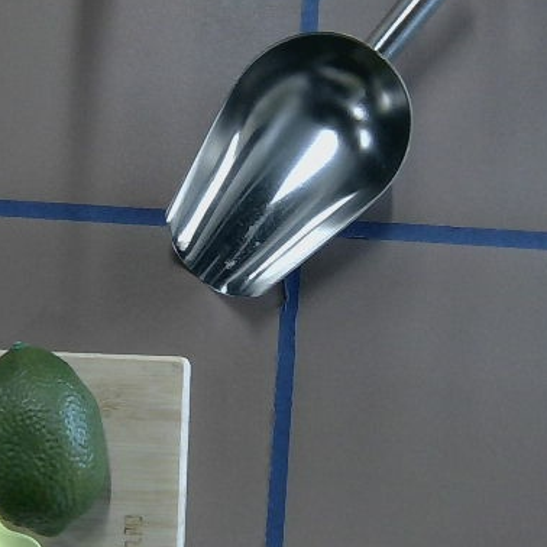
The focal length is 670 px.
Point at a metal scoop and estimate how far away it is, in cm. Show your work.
Position in the image: (306, 141)
Edges: (246, 69), (402, 158)
Size in the image = sqrt((402 - 246)**2 + (158 - 69)**2) = 180 px
Real size ~ 9.4 cm
Depth = focal length * real size / size in the image = 670 * 9.4 / 180 = 35.0 cm
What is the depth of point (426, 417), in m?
0.373
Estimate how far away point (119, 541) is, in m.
0.363
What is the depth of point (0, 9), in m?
0.407
